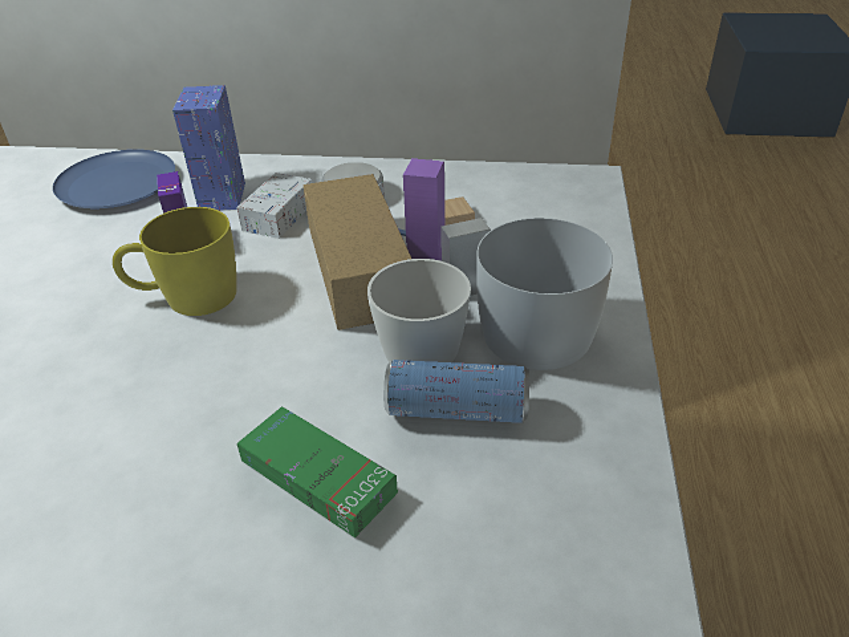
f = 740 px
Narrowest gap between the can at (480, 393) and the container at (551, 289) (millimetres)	32 millimetres
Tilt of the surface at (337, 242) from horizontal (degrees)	0°
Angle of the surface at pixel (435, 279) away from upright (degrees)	7°
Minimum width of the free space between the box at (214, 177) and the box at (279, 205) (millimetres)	34 millimetres
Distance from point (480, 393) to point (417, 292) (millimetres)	169 millimetres
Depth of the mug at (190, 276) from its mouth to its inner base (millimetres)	89 millimetres
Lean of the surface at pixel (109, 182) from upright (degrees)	90°
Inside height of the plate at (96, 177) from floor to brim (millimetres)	12 millimetres
